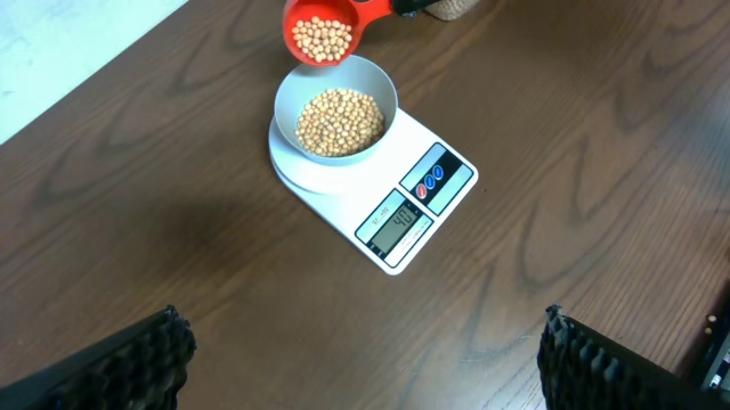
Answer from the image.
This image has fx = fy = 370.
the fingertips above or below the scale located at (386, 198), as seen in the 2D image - below
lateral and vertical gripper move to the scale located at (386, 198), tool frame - 2.0 centimetres right, 9.6 centimetres down
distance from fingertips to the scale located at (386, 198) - 30.5 centimetres
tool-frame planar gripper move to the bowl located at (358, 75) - 0.9 centimetres left, 2.2 centimetres up
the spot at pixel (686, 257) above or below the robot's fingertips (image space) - above
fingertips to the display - 29.2 centimetres
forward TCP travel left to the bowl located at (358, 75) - 34.5 centimetres
